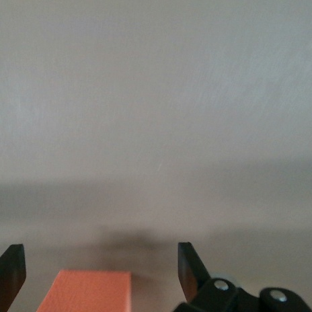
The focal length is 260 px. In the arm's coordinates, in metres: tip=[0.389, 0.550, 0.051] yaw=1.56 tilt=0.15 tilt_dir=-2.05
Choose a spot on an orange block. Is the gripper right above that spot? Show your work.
Orange block: at (84, 289)
Spot straight below the gripper: (115, 218)
Error right in the picture ≈ -0.019 m
Error up in the picture ≈ -0.045 m
Picture right, in the arm's axes = (cos(yaw), sin(yaw)) = (cos(1.56), sin(1.56)) = (0.011, 1.000)
Picture up, in the arm's axes = (-sin(yaw), cos(yaw)) = (-1.000, 0.011)
Move = error right × picture right + error up × picture up = -0.019 × (0.011, 1.000) + (-0.045) × (-1.000, 0.011) = (0.045, -0.019) m
Target = tip + move = (0.389, 0.550) + (0.045, -0.019) = (0.434, 0.531) m
Distance to move = √(0.045² + (-0.019)²) = 0.049 m
Lined up (within 0.02 m)? 0.049 ≥ 0.02, so no
